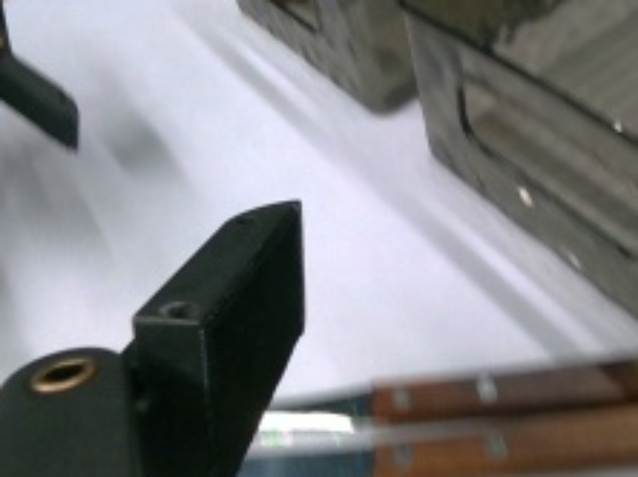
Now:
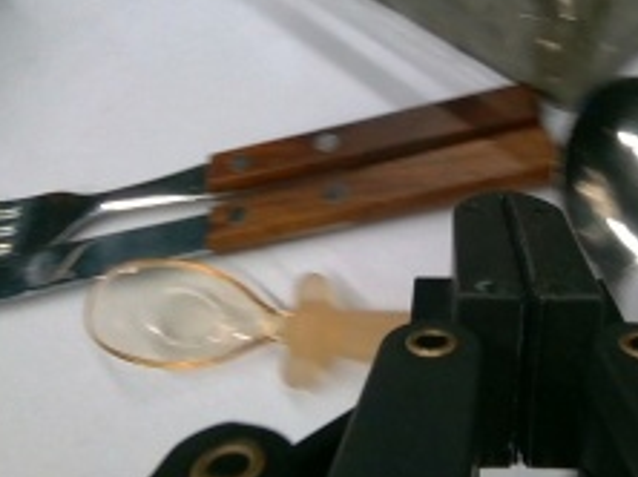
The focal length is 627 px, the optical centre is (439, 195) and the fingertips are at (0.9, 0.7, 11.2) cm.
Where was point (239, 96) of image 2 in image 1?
[393, 313]
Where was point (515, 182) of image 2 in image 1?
out of view
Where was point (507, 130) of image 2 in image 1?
out of view
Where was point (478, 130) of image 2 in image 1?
[632, 396]
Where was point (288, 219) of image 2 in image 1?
[451, 467]
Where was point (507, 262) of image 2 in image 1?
out of view
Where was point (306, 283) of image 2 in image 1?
out of view
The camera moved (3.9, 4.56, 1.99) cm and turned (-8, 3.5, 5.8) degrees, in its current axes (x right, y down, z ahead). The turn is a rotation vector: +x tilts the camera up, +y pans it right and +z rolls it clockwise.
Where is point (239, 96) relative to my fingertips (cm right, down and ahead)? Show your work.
Match in image 1: (393, 313)
Lens distortion: small
With the camera's turn undone = (393, 313) rotated by (8, -3.5, -5.8) degrees = (363, 231)
Disparity in y = 231 - 96 = 135 px
Pixels from centre = 231 - 195 = 36 px
Depth = (focal length * move down - pixels from centre * move ahead) / disparity = (627 * 4.56 - 36 * 1.99) / 135 = (2859.12 - 71.64) / 135 = 2787.48 / 135 = 20.6 cm
Right of the camera = (x - centre x) * depth / focal length = (239 - 439) * 20.6 / 627 = -6.6 cm
Down from the camera = (y - centre y) * depth / focal length = (96 - 195) * 20.6 / 627 = -3.3 cm
Offset = (right, down, depth) - fingertips = (-6.6, -3.3, 20.6) - (0.9, 0.7, 11.2) = (-7.5, -4.0, 9.4) cm
Would the fingertips close on that exact spot? no
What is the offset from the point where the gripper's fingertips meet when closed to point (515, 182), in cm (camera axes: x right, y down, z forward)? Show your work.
Match in image 1: out of view, so can't triangulate
Depth: about 16.6 cm
Right of the camera = (x - centre x) * depth / focal length = (515 - 439) * 16.6 / 627 = 2.0 cm
Down from the camera = (y - centre y) * depth / focal length = (182 - 195) * 16.6 / 627 = -0.3 cm
Offset = (right, down, depth) - fingertips = (2.0, -0.3, 16.6) - (0.9, 0.7, 11.2) = (1.1, -1.0, 5.4) cm
Would the fingertips close on that exact spot? no
